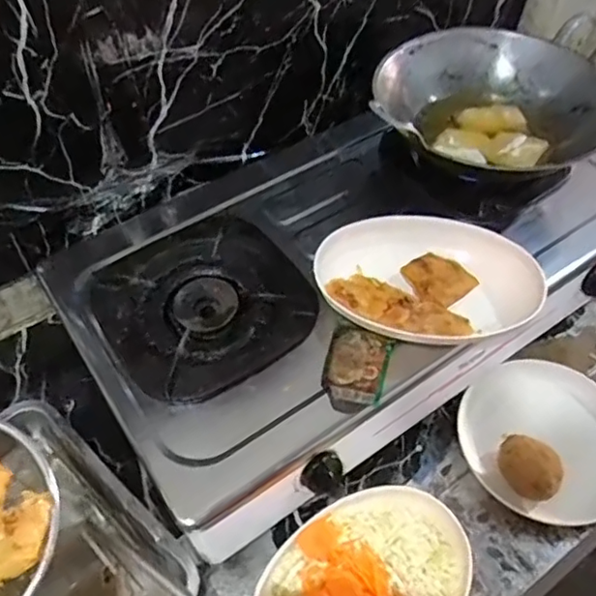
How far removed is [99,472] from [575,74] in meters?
0.75

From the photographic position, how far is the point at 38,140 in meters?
0.64

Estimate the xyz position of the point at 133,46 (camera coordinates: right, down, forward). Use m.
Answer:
(-0.175, -0.266, 0.630)

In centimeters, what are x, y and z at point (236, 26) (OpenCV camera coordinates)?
(-7.1, -31.3, 68.7)

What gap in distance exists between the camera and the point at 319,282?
2.032 feet

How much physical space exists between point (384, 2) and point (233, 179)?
0.30 metres

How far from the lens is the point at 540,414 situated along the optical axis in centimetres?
69.3

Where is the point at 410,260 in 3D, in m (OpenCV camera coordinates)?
(0.126, -0.042, 0.667)

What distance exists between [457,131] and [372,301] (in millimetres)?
291

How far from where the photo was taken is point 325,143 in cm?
89.4

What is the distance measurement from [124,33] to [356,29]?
321mm

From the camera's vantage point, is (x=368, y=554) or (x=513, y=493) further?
(x=513, y=493)

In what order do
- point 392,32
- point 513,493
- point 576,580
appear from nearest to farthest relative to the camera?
point 513,493 → point 392,32 → point 576,580

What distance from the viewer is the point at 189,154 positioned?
76.0 cm

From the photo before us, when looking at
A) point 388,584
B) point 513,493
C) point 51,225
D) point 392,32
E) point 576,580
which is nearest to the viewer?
point 388,584

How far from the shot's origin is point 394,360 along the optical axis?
611mm

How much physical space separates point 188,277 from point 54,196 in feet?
0.60

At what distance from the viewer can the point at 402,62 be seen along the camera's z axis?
0.78m

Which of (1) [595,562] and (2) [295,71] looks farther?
(1) [595,562]

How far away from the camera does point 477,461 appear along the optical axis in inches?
25.89

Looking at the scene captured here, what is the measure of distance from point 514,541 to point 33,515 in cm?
46.7

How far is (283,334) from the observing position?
24.93 inches

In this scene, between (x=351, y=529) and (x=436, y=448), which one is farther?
(x=436, y=448)
